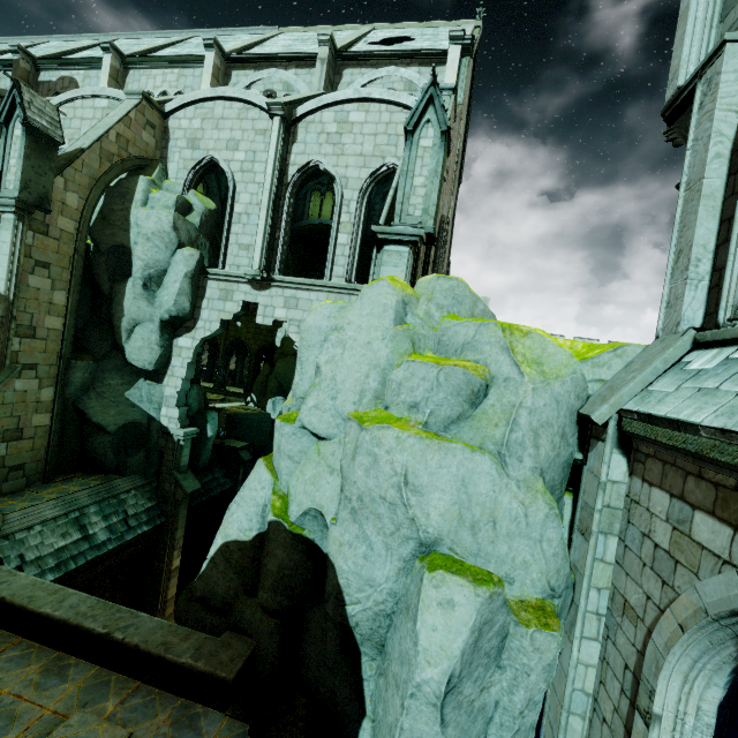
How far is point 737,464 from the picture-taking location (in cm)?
326

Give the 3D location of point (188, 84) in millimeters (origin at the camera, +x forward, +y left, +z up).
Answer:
(18953, 9269, 14600)

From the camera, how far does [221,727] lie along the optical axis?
20.6 ft

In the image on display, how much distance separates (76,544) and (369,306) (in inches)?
474

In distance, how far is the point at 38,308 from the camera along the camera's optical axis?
1183 cm

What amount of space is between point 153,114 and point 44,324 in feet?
31.0

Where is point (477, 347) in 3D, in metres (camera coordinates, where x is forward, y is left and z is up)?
(6.51, -1.92, 0.38)

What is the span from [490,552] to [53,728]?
749 centimetres

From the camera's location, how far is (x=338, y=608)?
616cm

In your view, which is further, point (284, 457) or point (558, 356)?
point (284, 457)

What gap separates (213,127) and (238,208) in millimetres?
3559

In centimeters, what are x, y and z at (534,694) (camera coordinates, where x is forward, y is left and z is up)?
(487, -218, -430)

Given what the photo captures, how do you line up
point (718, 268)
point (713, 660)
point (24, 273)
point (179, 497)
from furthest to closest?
point (179, 497) → point (24, 273) → point (718, 268) → point (713, 660)

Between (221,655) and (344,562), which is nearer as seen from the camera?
(344,562)

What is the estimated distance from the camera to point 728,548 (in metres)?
3.46

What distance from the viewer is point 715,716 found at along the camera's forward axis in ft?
12.0

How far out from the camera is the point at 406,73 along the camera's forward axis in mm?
16797

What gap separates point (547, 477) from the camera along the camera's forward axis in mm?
5883

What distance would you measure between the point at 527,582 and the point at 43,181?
1634cm

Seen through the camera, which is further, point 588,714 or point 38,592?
point 38,592

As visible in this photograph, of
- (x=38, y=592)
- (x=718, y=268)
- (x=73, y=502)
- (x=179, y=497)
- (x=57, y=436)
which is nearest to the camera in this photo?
(x=718, y=268)

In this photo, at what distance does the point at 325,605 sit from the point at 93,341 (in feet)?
43.4

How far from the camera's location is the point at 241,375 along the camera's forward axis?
35469 mm
